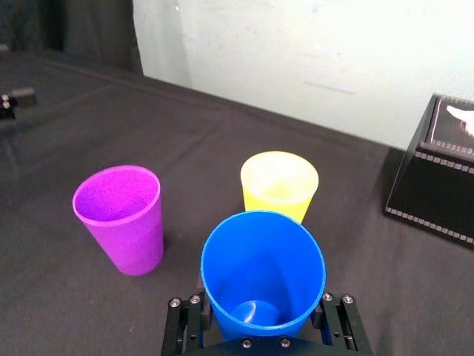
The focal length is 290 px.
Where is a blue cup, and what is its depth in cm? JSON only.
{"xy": [264, 270], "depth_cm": 18.1}
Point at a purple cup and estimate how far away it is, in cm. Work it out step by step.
Pixel: (117, 202)
Opposite edges: (98, 172), (162, 255)
Apparent size = √((162 − 98)² + (255 − 172)²) = 105 px
Real size ≈ 9.2 cm
Depth = focal length × real size / apparent size = 290 × 9.2 / 105 = 25.4 cm
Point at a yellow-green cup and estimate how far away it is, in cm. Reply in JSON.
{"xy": [280, 181], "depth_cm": 27.7}
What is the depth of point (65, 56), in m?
0.685
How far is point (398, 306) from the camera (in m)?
0.245
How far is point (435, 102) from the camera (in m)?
0.321
